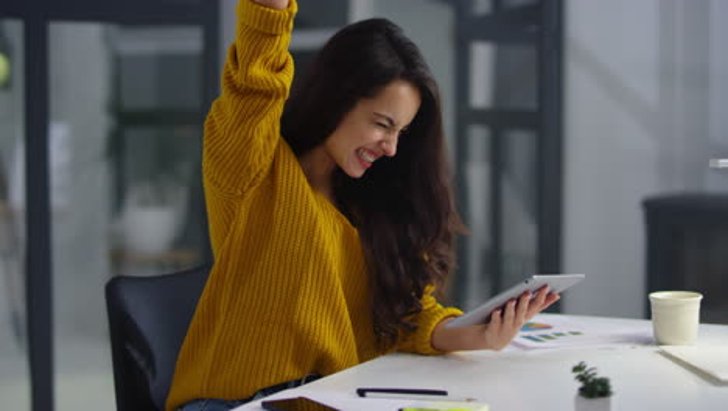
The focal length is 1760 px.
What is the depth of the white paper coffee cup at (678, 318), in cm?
283.6
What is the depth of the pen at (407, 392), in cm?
251.8
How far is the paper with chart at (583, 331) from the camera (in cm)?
292.9
